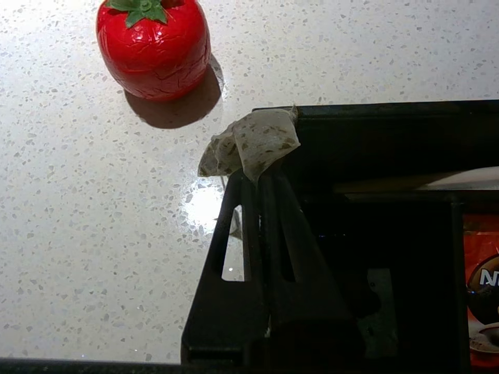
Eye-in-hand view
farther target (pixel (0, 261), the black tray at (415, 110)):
Pixel (0, 261).
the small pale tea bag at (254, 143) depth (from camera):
0.112 meters.
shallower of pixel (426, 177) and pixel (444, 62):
Pixel (426, 177).
